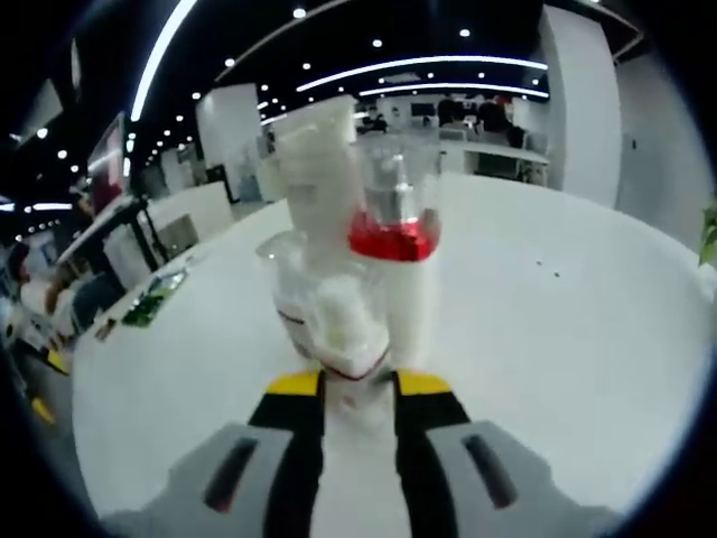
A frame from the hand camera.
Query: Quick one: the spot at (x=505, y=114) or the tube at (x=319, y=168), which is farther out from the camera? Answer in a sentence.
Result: The spot at (x=505, y=114) is the more distant one.
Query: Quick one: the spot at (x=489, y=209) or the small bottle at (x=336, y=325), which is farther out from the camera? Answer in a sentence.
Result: The spot at (x=489, y=209) is the more distant one.
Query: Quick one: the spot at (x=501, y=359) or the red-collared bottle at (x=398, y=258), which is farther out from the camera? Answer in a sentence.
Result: The spot at (x=501, y=359) is the more distant one.
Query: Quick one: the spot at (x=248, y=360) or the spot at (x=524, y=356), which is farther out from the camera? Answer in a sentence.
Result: The spot at (x=248, y=360) is the more distant one.
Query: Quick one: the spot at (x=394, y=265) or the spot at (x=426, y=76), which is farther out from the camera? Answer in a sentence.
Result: The spot at (x=426, y=76) is the more distant one.
